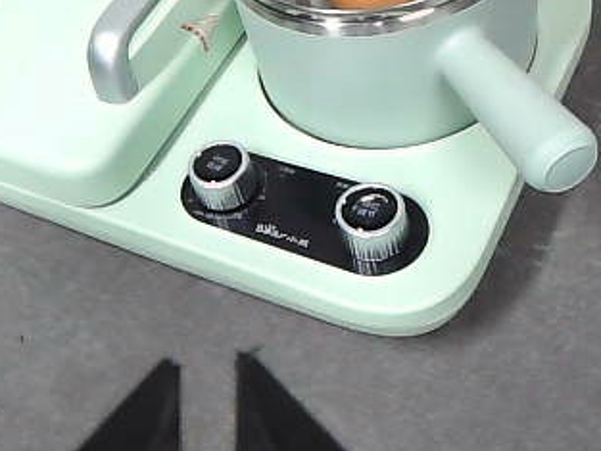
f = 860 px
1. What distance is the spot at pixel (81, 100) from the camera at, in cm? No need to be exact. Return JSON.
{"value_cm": 47}
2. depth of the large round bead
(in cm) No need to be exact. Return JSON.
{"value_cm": null}
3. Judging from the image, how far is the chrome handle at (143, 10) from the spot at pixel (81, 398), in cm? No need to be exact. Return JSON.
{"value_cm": 21}
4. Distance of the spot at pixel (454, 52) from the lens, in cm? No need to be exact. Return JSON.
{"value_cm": 40}
